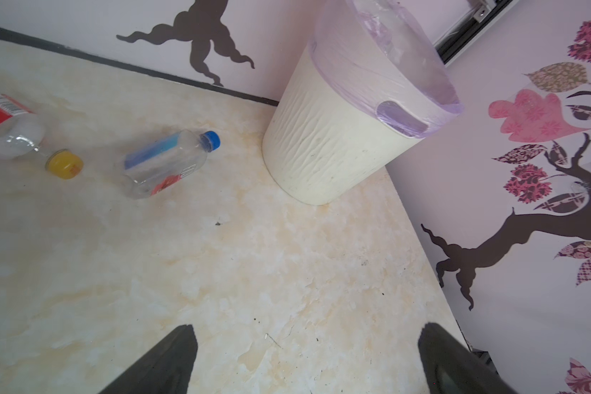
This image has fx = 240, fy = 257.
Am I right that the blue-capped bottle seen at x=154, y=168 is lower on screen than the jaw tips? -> no
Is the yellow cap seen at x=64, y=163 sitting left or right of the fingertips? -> left
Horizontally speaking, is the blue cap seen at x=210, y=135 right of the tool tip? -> no
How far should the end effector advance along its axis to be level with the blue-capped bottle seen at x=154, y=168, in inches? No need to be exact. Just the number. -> 12
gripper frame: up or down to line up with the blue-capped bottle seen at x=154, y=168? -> down
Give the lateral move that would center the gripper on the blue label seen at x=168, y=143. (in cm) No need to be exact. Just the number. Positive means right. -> -21
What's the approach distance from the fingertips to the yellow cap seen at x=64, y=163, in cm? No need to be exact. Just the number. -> 21
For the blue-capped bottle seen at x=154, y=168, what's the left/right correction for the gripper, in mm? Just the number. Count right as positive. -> -237
